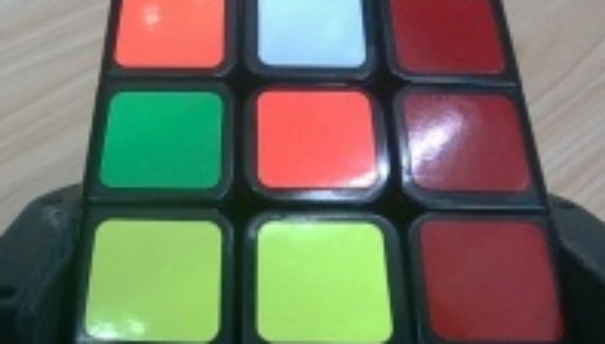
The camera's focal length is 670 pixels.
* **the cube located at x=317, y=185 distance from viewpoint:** 0.085 meters.
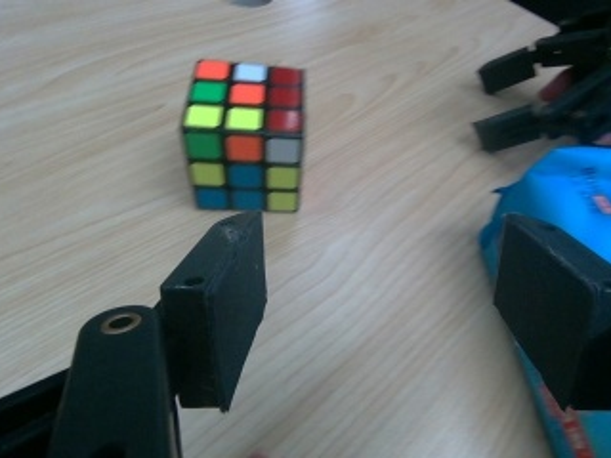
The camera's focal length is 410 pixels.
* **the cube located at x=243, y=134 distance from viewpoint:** 0.190 meters.
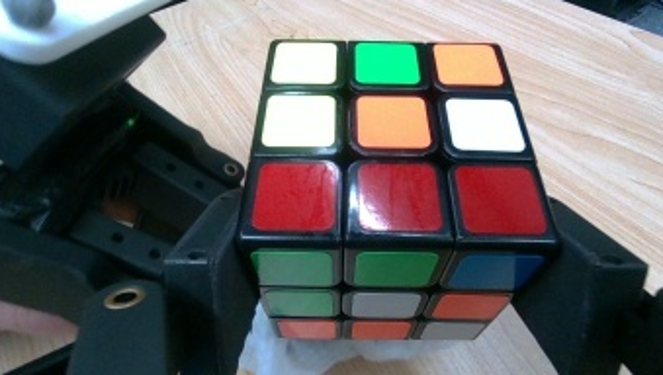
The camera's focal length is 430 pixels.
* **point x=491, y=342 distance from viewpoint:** 0.170 meters.
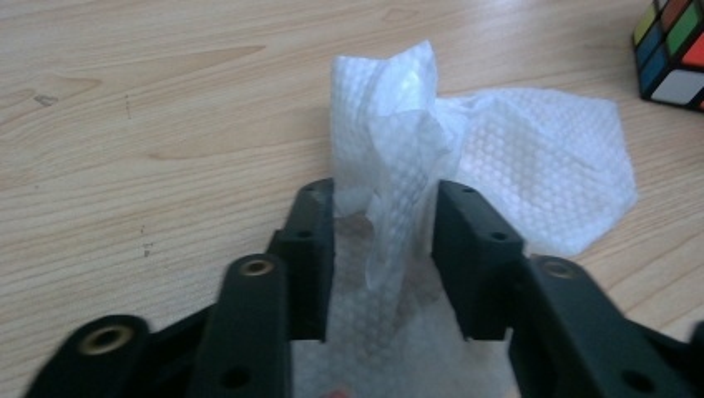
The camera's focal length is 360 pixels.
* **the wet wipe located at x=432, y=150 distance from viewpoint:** 0.092 meters.
